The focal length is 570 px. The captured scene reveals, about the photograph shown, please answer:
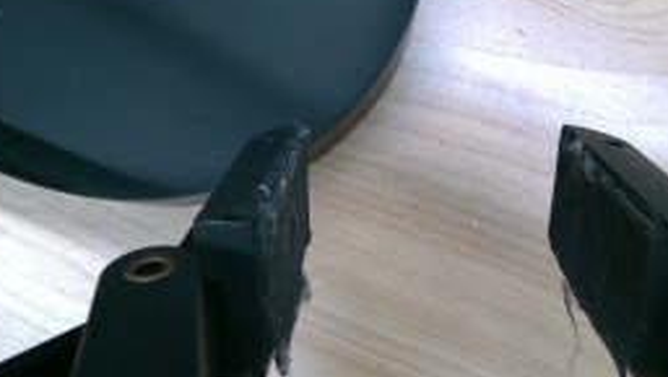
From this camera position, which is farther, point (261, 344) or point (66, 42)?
point (66, 42)

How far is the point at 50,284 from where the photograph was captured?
17.5 centimetres

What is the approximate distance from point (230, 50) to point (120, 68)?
34 mm

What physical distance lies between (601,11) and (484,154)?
0.06 metres

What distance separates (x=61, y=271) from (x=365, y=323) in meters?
0.09

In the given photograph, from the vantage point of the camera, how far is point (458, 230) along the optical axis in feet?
0.56

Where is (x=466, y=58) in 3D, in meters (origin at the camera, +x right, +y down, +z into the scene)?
(0.042, -0.041, 0.174)

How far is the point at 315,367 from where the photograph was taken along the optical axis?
169mm

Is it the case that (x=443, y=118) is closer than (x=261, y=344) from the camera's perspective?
No

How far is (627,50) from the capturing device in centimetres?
17.1

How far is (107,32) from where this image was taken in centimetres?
18.1

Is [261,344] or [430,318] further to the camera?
[430,318]

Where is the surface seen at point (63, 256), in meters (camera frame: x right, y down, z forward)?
(-0.079, 0.020, 0.176)

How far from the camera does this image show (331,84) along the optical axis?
0.570ft

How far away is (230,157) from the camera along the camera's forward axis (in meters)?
0.17

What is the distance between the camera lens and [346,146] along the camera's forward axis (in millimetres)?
174

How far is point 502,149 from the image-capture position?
171mm

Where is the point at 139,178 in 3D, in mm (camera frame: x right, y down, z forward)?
(-58, -3, 175)

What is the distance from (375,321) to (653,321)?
103 millimetres

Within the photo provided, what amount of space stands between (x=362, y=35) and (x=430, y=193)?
0.176 feet
